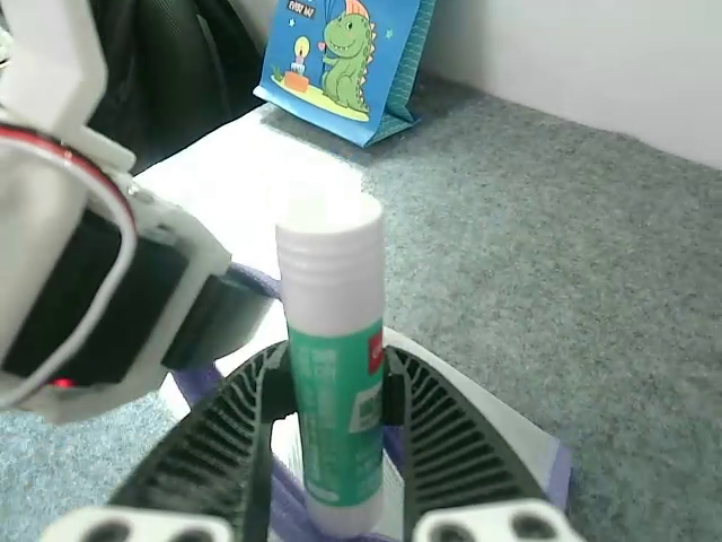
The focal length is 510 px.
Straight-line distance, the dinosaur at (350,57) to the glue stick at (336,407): 43.9 cm.
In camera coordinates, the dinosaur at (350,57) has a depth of 48.5 cm.
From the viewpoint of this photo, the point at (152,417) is 34.9 cm away.
